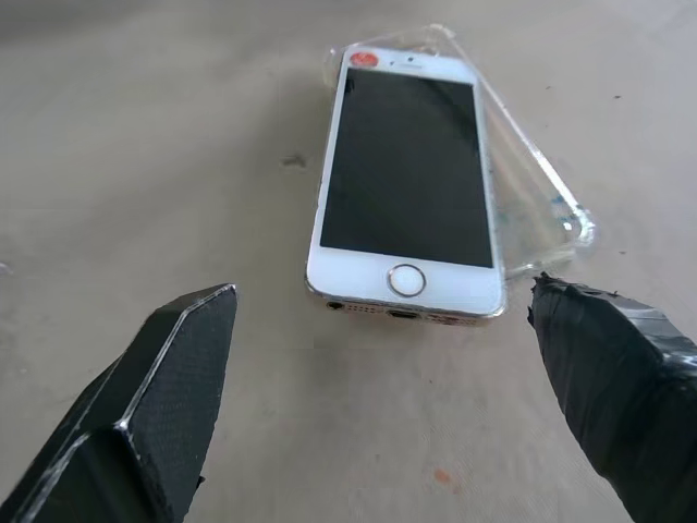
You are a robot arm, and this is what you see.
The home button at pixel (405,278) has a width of ten millimetres.
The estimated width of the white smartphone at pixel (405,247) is fifty-three millimetres.
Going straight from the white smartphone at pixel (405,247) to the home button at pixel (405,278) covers ten millimetres.
